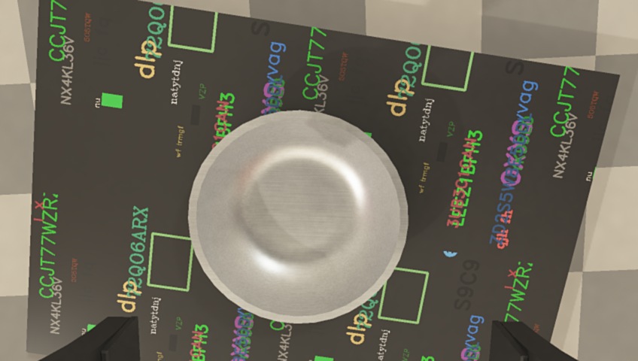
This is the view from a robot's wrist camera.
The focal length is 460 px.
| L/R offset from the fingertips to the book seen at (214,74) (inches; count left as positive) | 1.6 |
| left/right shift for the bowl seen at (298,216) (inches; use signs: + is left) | 0.3 |
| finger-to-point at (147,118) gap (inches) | 4.5 |
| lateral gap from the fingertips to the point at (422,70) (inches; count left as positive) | -1.7 |
